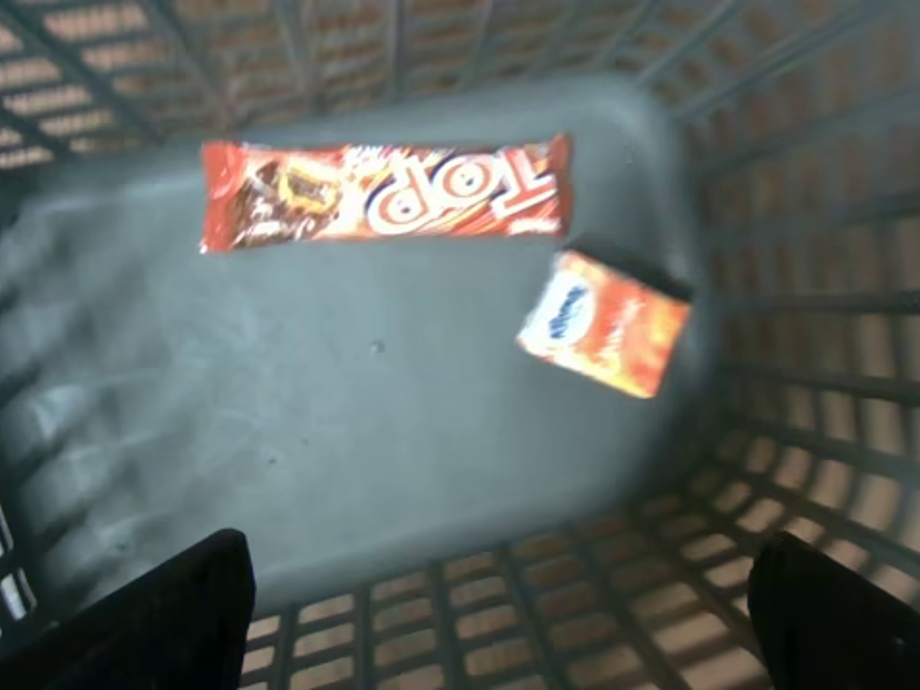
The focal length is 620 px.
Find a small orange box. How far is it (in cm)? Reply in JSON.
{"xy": [604, 324], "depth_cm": 31.0}
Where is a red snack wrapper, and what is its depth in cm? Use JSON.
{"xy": [345, 192], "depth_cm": 29.3}
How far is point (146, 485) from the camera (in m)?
0.30
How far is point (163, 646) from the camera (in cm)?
7.6
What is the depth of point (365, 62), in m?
0.25
